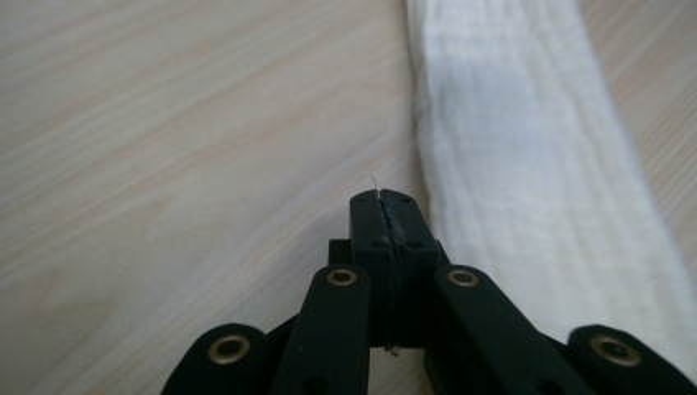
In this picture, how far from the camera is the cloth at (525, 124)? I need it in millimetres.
about 144 millimetres
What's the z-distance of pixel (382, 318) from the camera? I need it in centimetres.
about 7.9 centimetres
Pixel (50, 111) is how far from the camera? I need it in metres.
about 0.147 metres
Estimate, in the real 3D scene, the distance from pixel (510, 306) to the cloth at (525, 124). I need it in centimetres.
about 10.3 centimetres
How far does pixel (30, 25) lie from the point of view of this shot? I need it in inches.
about 6.6 inches
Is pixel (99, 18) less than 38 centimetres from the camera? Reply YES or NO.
YES
